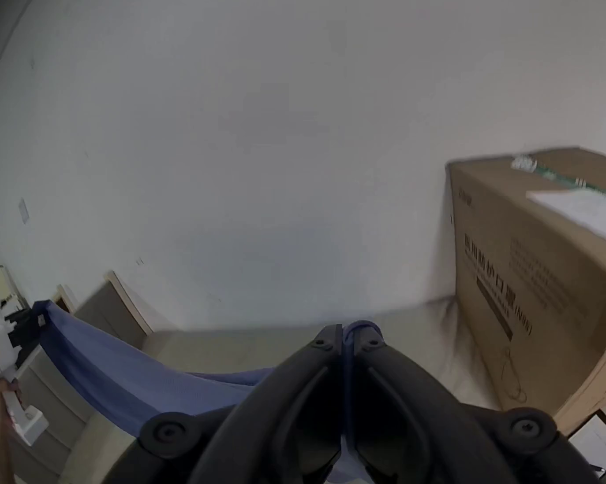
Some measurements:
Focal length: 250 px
[INFO] the point at (129, 290) range from camera: 1114 millimetres
[INFO] the point at (479, 312) distance from the point at (250, 142): 817 millimetres
[INFO] the point at (339, 55) camera depth: 542 millimetres
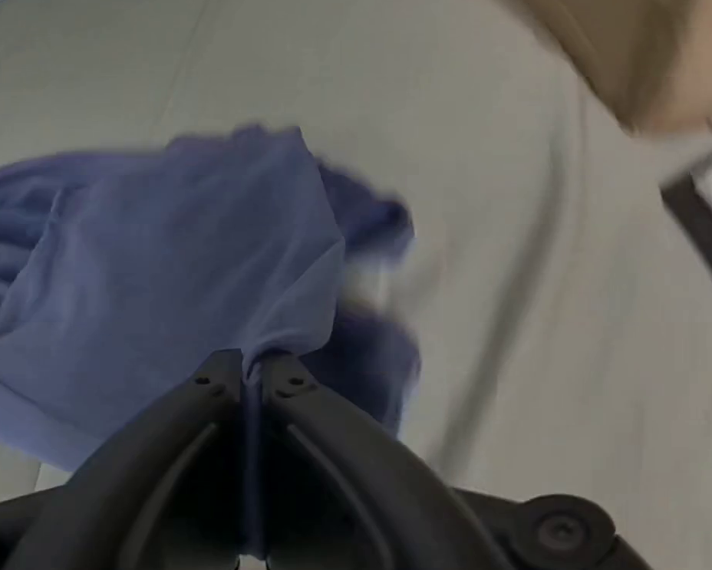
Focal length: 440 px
[INFO] the point at (602, 337) range from camera: 234 millimetres
[INFO] the point at (532, 351) distance from the point at (602, 337): 46 millimetres
[INFO] the point at (532, 423) camera depth: 219 millimetres
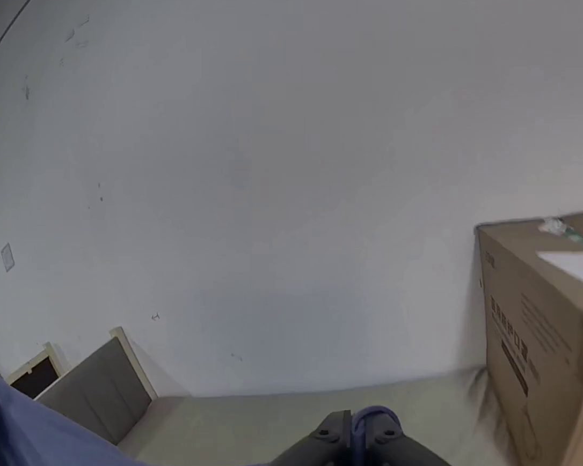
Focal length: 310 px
[INFO] the point at (120, 102) range from camera: 1082 millimetres
[INFO] the point at (131, 77) distance from the point at (233, 283): 922 millimetres
[INFO] the point at (556, 103) camera depth: 636 millimetres
